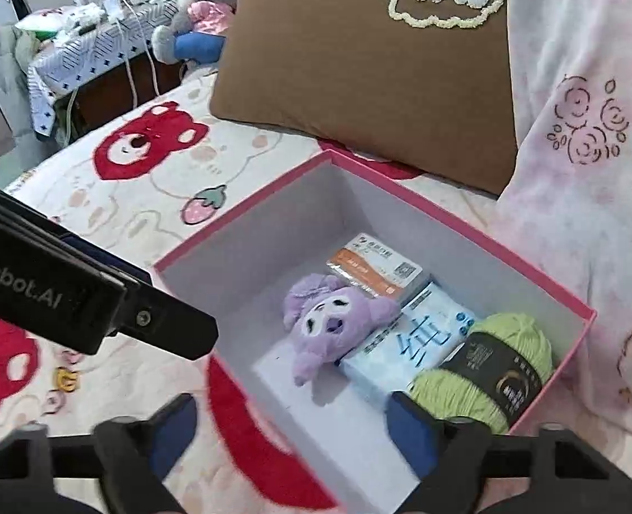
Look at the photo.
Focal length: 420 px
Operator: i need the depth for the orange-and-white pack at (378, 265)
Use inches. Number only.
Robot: 15.1
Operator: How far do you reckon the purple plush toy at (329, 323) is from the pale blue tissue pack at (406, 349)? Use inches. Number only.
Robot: 2.6
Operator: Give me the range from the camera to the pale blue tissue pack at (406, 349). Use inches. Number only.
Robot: 13.0
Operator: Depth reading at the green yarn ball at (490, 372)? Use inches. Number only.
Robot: 10.1
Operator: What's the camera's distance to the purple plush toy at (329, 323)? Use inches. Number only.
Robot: 13.6
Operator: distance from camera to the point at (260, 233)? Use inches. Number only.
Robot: 15.2
